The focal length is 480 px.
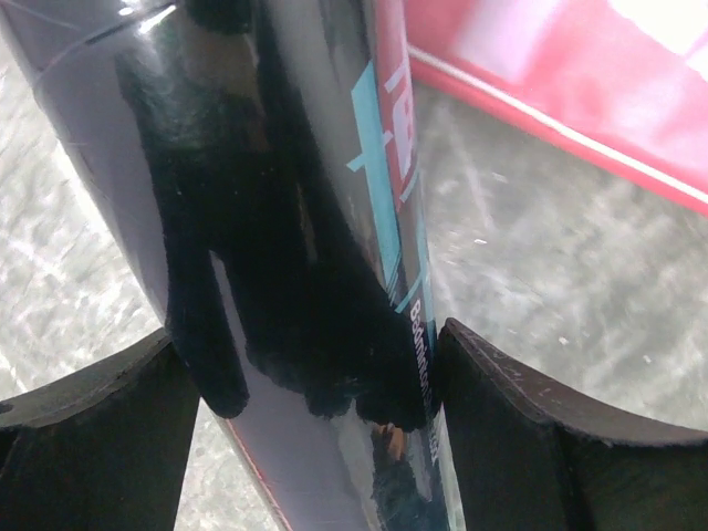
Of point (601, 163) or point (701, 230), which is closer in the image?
point (601, 163)

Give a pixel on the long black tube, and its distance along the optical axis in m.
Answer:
(298,221), 0.083 m

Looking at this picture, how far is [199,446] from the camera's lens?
26.8cm

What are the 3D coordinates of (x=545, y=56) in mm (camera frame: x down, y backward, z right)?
(-76, -174, 70)

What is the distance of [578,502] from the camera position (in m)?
0.062

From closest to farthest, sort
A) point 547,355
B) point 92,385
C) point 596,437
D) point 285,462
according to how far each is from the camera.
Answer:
1. point 596,437
2. point 92,385
3. point 285,462
4. point 547,355

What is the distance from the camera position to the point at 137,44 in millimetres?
66

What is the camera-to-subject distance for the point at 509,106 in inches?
7.23

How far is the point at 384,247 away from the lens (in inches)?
3.74

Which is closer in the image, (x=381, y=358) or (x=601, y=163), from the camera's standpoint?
(x=381, y=358)

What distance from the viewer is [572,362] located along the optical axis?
241 mm

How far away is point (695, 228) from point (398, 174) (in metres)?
0.188

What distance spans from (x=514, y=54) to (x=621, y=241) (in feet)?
0.330

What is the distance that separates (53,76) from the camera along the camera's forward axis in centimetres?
7.2

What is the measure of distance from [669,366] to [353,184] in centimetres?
23.2

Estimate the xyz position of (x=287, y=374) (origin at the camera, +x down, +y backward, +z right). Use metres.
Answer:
(0.023, -0.099, -0.014)

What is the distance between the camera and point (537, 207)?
0.213 meters

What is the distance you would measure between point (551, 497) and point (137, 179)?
81 millimetres
